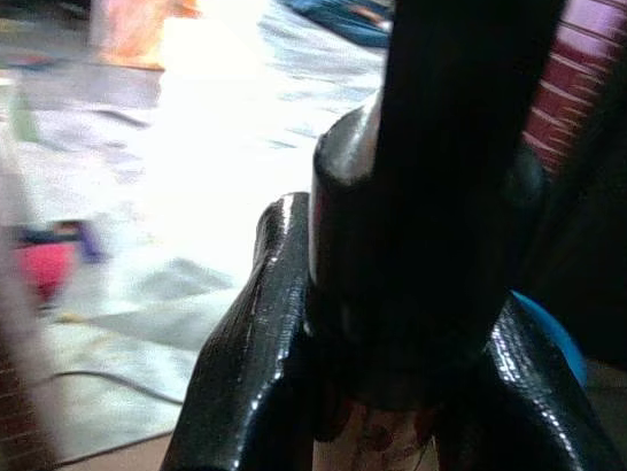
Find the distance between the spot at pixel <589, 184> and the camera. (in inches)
35 in

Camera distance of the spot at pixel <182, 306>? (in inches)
42 in

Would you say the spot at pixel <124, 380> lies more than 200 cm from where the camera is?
No

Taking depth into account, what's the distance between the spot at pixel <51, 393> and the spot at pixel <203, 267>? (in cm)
45 cm

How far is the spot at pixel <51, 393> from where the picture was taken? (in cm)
78 cm

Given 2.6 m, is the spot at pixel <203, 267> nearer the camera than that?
Yes

